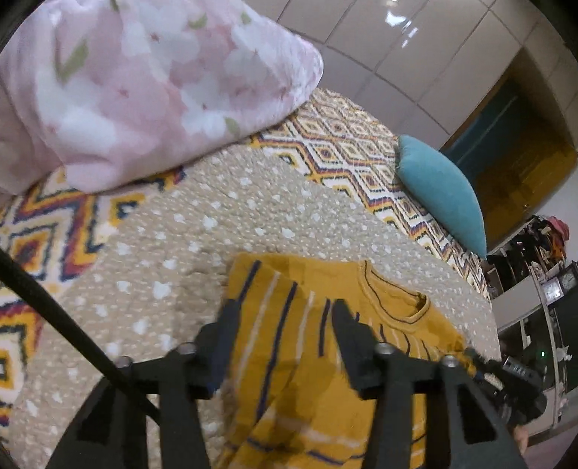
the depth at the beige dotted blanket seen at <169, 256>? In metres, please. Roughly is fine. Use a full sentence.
The distance from the camera to the beige dotted blanket seen at <169, 256> is 0.20 metres.

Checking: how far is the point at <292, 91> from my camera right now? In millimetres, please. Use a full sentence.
From where the picture was taken, the point at <292, 91> is about 449 millimetres away.

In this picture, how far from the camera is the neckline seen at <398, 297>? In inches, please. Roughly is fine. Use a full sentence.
The estimated depth of the neckline seen at <398, 297> from the camera is 12 inches.

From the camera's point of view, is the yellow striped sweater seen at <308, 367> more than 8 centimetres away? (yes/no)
Yes

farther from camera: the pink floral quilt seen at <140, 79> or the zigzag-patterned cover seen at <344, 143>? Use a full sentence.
Between the pink floral quilt seen at <140, 79> and the zigzag-patterned cover seen at <344, 143>, the one lying at greater depth is the zigzag-patterned cover.

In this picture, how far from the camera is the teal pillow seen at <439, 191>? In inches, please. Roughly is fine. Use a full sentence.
The camera sees the teal pillow seen at <439, 191> at a depth of 21 inches.

